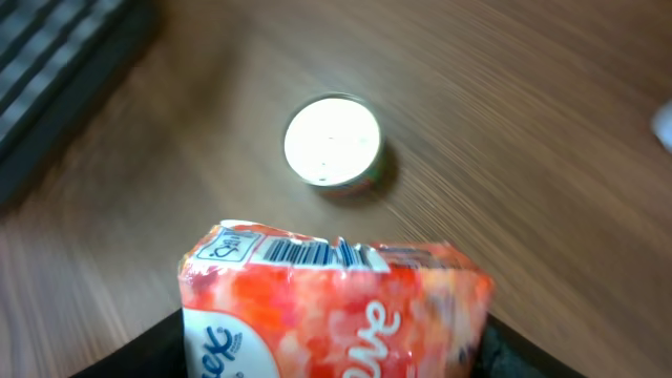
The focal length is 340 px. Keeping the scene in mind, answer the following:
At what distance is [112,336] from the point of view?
0.967 feet

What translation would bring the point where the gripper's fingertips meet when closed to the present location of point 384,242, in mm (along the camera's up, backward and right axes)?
(-6, -161, 39)

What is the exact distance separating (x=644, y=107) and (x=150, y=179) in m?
0.41

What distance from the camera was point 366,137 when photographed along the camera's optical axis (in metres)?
0.25

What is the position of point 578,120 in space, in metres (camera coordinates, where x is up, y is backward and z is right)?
(0.049, -0.243, 0.176)

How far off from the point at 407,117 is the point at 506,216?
0.11m

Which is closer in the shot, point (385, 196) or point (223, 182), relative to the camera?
point (385, 196)

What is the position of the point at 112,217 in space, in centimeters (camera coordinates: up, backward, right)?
(-2.9, -32.9, -21.4)

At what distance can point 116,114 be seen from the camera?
1.198 ft

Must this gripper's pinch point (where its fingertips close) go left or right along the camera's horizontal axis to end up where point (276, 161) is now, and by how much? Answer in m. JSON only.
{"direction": "left", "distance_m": 0.049}

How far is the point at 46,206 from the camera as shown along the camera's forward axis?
357mm

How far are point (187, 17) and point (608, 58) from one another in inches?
15.69

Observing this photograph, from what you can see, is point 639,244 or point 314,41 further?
point 314,41

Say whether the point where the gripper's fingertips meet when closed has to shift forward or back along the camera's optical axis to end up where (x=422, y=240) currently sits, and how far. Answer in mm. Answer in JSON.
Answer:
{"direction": "forward", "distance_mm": 154}

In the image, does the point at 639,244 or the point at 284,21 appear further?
the point at 284,21

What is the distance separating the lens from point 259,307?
65 millimetres

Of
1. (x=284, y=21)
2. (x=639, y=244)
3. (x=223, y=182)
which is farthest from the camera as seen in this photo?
(x=284, y=21)

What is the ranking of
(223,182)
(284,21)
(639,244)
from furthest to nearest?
(284,21) → (223,182) → (639,244)

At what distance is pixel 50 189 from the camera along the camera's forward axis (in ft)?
1.19

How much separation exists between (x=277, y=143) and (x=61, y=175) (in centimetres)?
25.1

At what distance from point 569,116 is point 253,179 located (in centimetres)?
25.1

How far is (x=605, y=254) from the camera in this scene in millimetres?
217

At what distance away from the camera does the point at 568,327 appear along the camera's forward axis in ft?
0.69

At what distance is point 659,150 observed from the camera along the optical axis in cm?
22.4

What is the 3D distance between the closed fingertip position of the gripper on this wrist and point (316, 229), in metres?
0.18

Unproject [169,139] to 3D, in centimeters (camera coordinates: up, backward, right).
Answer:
(4.8, -33.6, -16.2)
